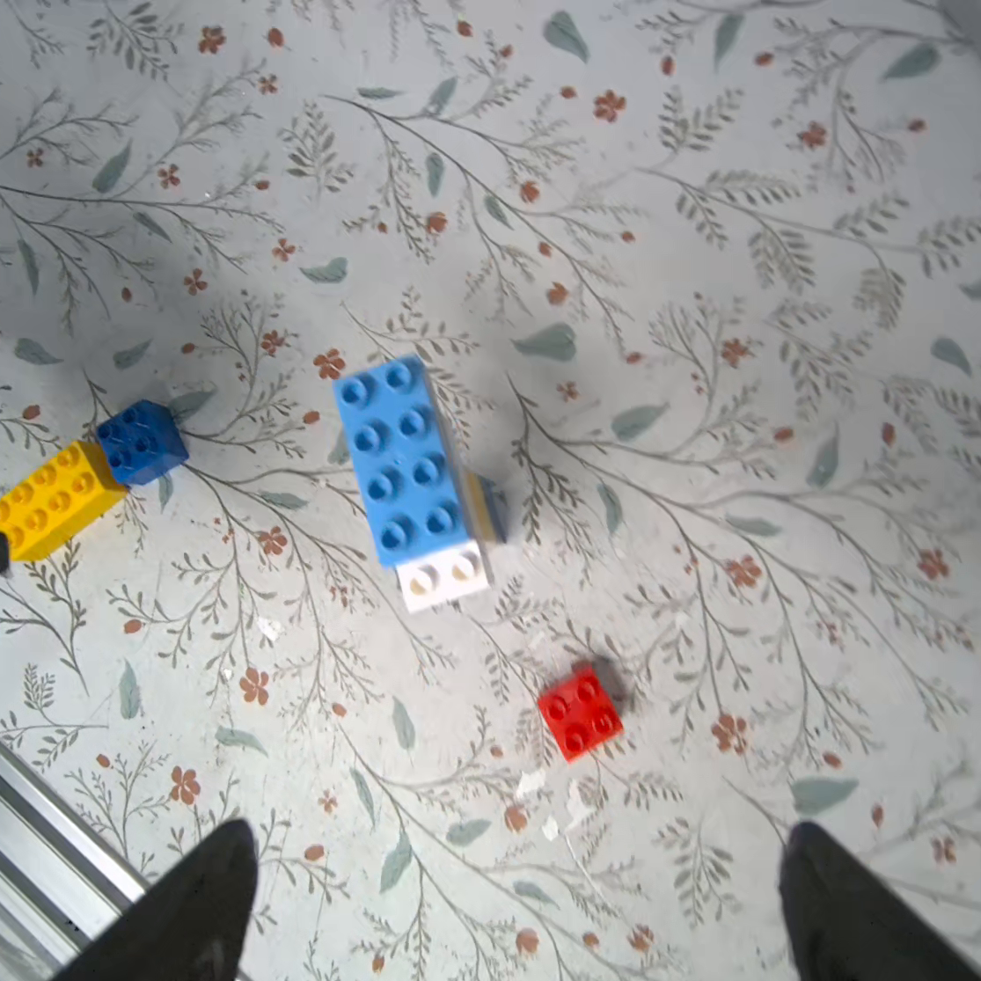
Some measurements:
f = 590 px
Dragging a cursor across the photo from the right edge to the left edge, which would it pass first, the red square brick near (x=579, y=711) or the yellow oblong brick near (x=54, y=498)?
The red square brick.
Suppose a detector swapped the horizontal pixel positions of the dark blue square brick near (x=142, y=441) and the red square brick near (x=579, y=711), with x growing rightward. Would the x-value it gives the red square brick near (x=579, y=711) be too small or too large?
Too small.
